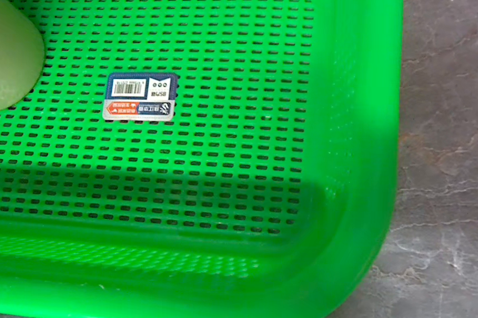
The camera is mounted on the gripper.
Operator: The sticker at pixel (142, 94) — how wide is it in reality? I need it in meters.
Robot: I'd estimate 0.034 m.
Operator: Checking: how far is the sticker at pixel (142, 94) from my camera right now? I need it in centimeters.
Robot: Approximately 27.6 cm.
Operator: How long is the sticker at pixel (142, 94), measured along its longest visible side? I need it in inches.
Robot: Around 2.2 in, longest side.
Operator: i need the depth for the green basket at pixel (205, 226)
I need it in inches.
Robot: Its depth is about 10.1 in.
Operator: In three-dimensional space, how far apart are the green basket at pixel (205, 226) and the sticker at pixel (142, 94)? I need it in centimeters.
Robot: I get 10.5 cm.
